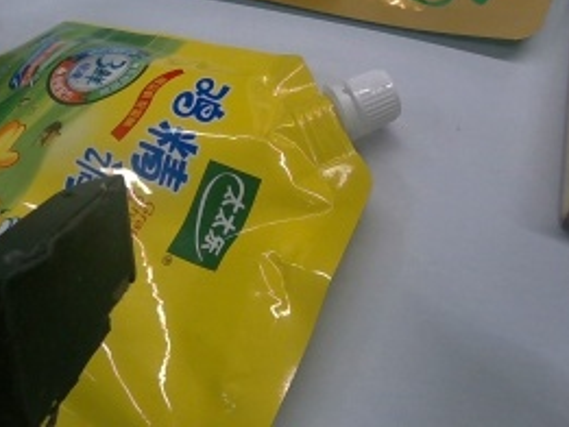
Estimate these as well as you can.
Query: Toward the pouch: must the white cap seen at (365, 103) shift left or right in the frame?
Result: left
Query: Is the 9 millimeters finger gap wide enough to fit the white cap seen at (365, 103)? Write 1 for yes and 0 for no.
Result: 0
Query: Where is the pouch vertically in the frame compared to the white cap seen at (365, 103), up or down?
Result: down
